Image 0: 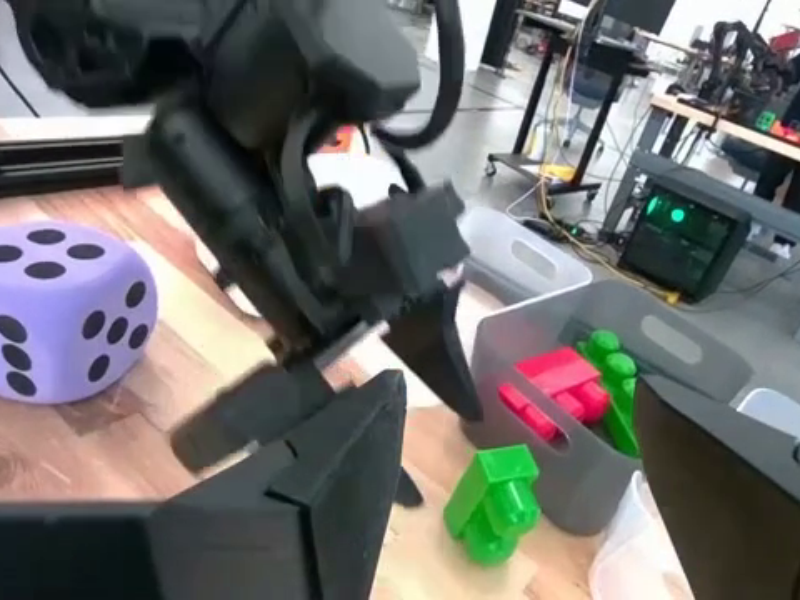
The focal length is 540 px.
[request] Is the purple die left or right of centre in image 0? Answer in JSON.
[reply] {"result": "left"}
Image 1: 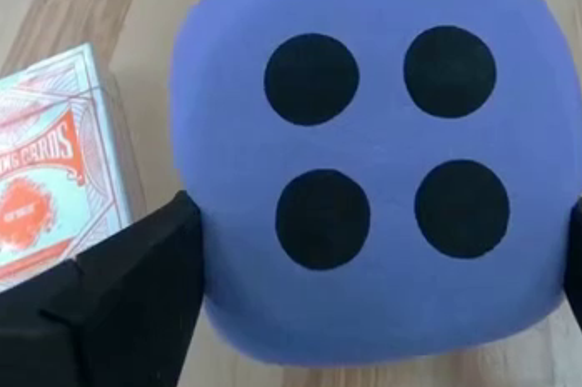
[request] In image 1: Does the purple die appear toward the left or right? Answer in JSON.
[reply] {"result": "right"}
